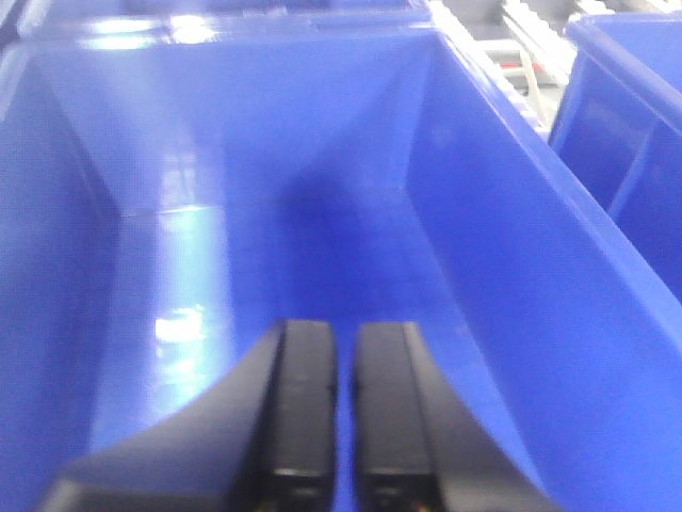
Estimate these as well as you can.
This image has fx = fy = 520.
Question: Please compute the straight-line distance between the point at 50,318 and the point at 501,253. Report lengths in mm. Digits only.
Answer: 313

Question: How far is the point at 341,330 to the point at 619,397 (mm)? Digits only.
Answer: 208

Question: Depth to the point at 501,253, please. Report lengths in mm. Digits only.
Answer: 369

